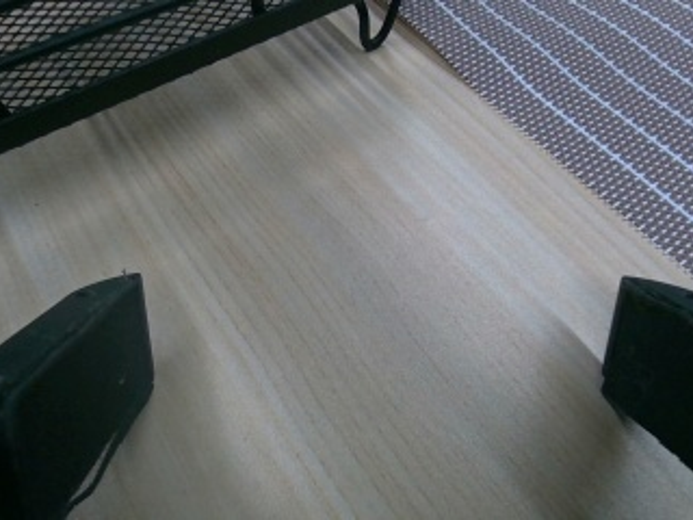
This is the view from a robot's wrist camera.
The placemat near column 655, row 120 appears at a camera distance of 15cm.
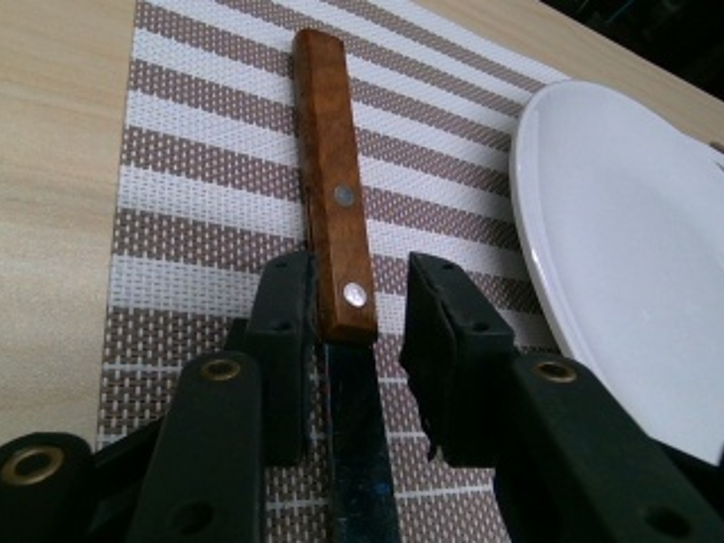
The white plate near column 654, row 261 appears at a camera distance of 21cm.
